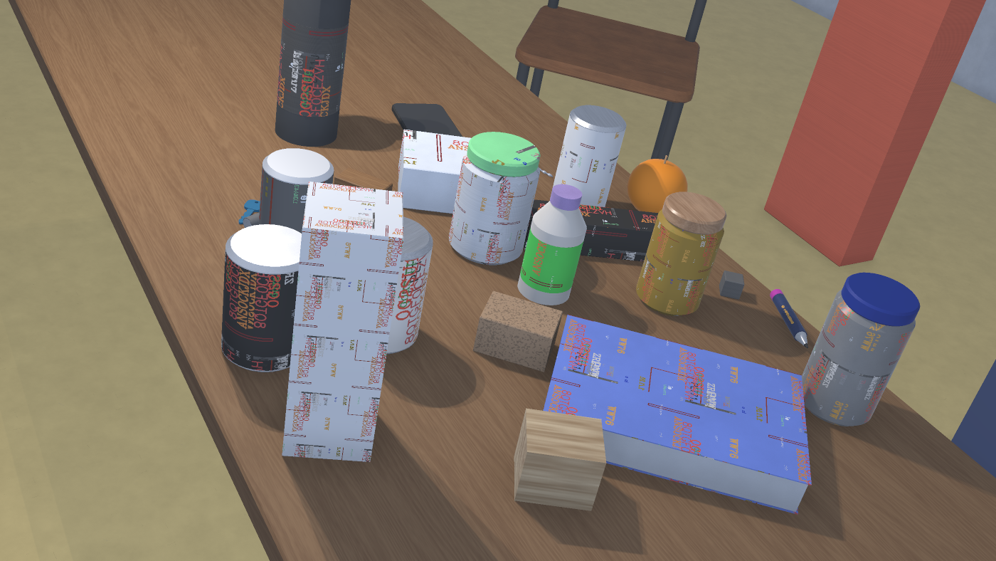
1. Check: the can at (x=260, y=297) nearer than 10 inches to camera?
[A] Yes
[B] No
B
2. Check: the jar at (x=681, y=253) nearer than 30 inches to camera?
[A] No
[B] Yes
A
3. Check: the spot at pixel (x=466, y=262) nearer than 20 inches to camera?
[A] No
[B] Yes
A
